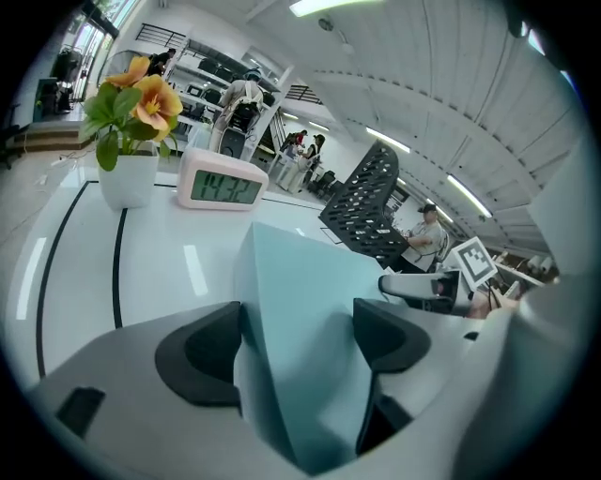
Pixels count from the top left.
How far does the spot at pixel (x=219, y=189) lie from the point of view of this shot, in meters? 0.192 m.
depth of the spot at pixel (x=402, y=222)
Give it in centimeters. 502.9 cm.
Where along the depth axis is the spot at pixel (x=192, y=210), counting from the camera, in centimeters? 17.8 cm.
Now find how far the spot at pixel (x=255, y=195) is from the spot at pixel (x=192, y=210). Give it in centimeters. 10.9 cm.
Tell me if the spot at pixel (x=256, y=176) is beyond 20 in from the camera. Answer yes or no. No.
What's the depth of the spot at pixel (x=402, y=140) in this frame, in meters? 2.703 m.
